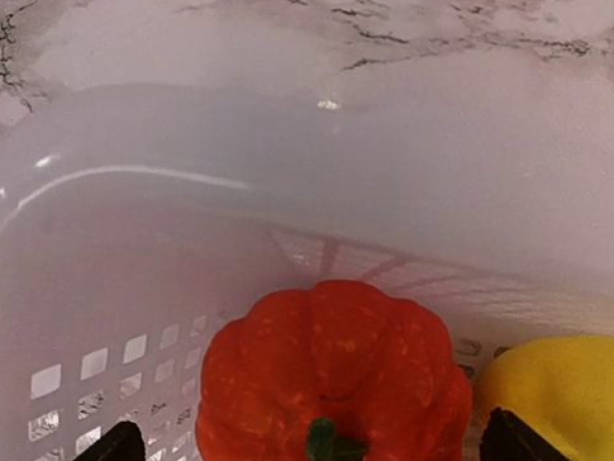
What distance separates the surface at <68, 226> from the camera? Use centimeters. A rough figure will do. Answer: Approx. 16 centimeters
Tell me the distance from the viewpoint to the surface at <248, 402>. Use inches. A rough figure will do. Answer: Approx. 4 inches
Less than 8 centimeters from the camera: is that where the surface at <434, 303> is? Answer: No
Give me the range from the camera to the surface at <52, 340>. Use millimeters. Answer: Approx. 165 millimeters
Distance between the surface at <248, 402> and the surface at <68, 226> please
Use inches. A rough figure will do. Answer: Approx. 4 inches
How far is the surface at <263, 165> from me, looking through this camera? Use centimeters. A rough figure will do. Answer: Approx. 15 centimeters
